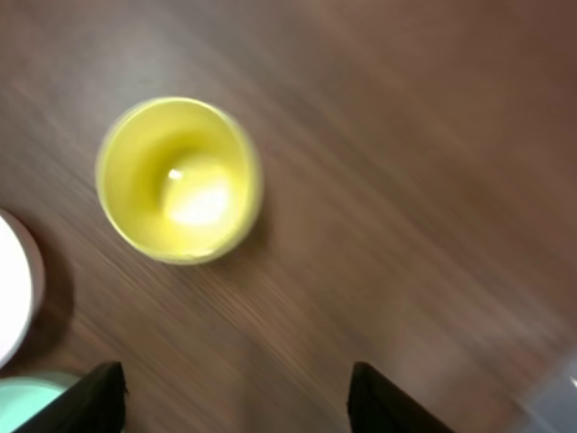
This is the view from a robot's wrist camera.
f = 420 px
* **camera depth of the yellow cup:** 28.9 centimetres
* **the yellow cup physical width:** 8.4 centimetres
